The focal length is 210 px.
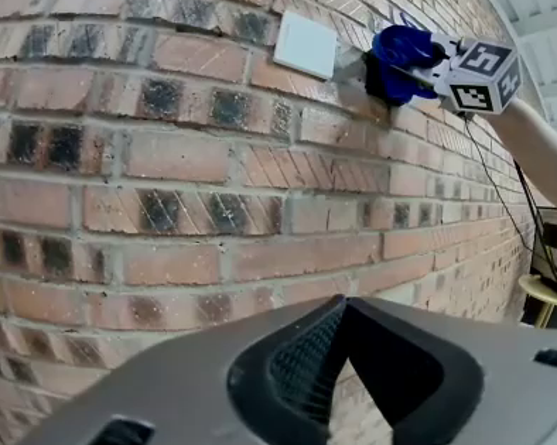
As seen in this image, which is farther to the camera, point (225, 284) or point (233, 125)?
point (225, 284)

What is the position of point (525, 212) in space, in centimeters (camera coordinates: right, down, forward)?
(149.6, 0.0, 76.5)

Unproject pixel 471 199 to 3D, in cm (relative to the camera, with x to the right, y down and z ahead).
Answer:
(54.5, -5.0, 44.8)

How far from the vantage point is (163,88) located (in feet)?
0.683

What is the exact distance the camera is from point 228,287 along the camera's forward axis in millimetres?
273

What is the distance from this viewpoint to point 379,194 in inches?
12.77

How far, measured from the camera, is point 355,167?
30.2 cm

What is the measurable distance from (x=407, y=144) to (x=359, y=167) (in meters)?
0.132

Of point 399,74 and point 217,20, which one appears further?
point 399,74

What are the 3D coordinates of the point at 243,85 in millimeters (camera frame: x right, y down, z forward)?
(-50, -163, 234)

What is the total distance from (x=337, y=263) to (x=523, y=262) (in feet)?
5.748

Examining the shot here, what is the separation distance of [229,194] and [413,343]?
232 mm

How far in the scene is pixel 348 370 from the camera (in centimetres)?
37.0

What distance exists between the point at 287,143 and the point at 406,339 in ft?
0.819

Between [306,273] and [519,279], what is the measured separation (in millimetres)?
1630

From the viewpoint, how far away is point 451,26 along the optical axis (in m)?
0.331

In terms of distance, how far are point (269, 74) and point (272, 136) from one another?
0.272ft

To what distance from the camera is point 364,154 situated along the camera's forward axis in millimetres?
302

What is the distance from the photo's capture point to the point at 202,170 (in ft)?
0.788

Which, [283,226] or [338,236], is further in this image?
[338,236]

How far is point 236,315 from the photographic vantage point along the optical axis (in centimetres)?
28.2
